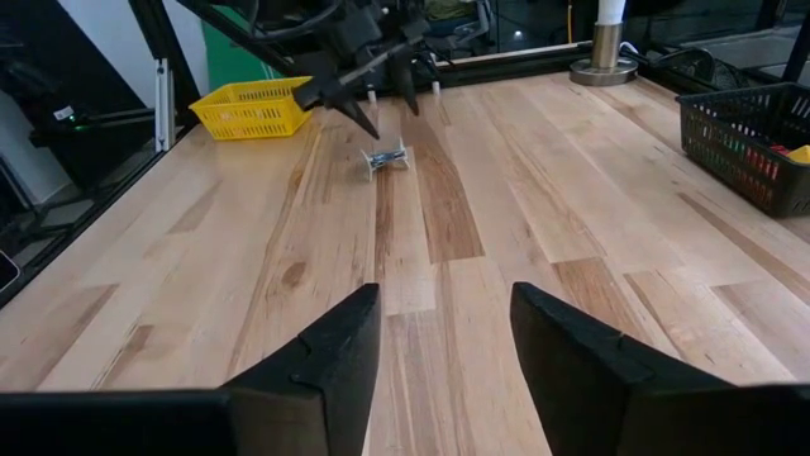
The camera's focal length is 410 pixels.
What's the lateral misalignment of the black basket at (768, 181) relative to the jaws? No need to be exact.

258 mm right

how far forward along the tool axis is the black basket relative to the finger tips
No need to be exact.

About 204 mm

